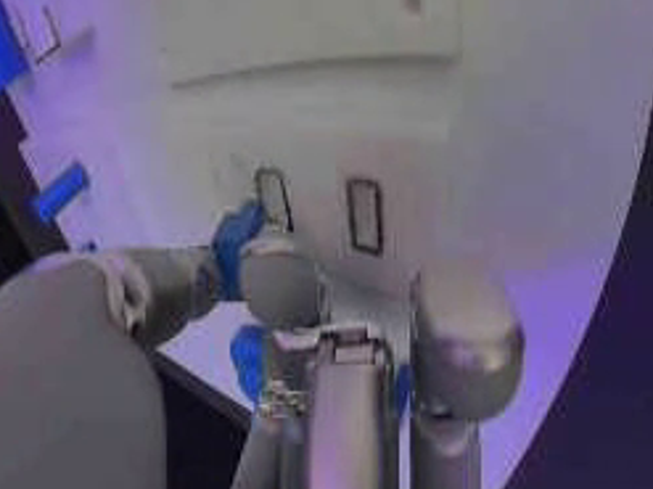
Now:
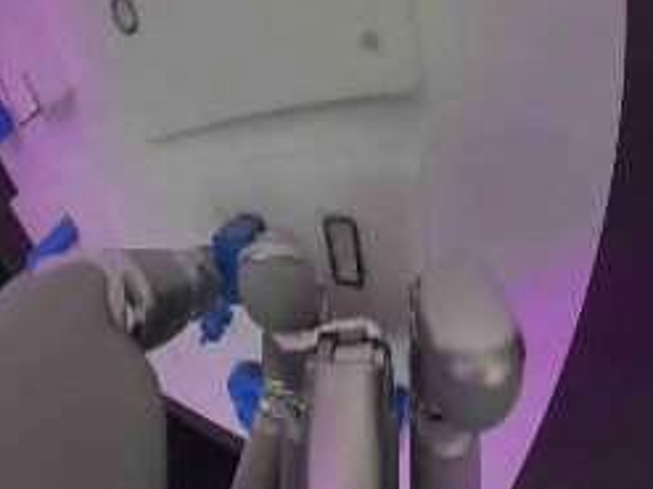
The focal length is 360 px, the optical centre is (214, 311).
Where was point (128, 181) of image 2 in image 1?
[144, 126]
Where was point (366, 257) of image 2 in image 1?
[386, 224]
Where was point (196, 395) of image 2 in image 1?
[197, 361]
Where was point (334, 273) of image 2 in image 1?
[352, 238]
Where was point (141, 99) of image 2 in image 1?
[166, 39]
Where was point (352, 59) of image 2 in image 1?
[392, 17]
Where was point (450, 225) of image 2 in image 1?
[475, 201]
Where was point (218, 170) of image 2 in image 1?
[240, 120]
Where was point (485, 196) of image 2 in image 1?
[512, 175]
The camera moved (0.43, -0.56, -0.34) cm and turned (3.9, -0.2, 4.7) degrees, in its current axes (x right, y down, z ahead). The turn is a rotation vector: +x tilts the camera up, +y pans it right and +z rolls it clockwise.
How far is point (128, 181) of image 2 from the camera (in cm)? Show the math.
In image 1: (144, 126)
Lens distortion: too large to triangulate
Estimated depth ≈ 17.3 cm
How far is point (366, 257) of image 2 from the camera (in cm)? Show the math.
In image 1: (386, 224)
Lens distortion: too large to triangulate
Estimated depth ≈ 11.1 cm
